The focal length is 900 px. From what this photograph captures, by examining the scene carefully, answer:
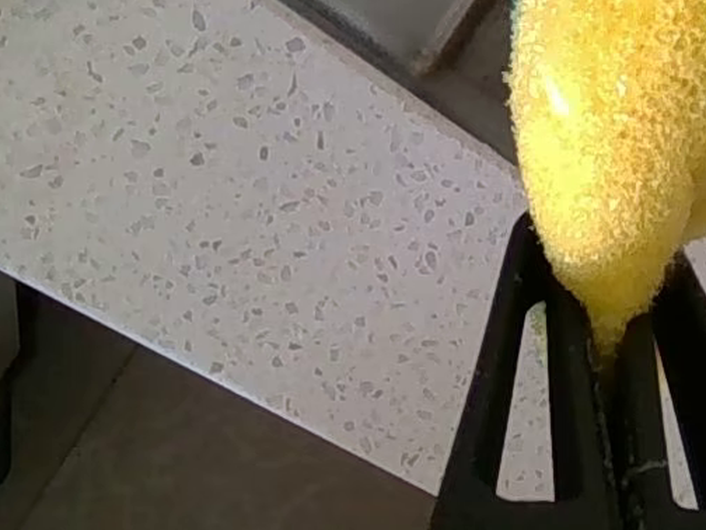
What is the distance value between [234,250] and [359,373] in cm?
5.4

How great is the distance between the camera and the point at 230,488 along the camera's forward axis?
131.0 centimetres

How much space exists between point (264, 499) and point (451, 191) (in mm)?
1114

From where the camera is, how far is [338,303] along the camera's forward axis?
10.98 inches

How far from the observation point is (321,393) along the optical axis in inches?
11.25

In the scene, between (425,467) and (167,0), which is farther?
(425,467)

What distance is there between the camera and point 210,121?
0.262 meters

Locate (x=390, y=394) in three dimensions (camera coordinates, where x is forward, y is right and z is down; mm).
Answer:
(288, 13, 41)

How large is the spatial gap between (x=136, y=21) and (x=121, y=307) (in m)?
0.080

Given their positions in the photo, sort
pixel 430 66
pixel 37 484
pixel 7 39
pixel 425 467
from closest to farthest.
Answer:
1. pixel 7 39
2. pixel 425 467
3. pixel 430 66
4. pixel 37 484

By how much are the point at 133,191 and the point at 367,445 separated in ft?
0.345

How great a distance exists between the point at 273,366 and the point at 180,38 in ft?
0.322

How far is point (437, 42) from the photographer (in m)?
0.465

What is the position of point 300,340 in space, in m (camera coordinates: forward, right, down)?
(0.281, -0.014, 0.023)

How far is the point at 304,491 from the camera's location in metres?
1.325

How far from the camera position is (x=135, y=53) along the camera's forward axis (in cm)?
25.6

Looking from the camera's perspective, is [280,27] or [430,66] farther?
[430,66]

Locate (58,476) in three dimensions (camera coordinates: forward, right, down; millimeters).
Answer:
(1278, -382, 280)

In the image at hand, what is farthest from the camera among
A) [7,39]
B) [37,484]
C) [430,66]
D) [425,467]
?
[37,484]

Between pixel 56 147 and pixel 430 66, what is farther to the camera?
pixel 430 66

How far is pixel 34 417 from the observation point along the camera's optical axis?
1257mm

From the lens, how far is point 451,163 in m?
0.272
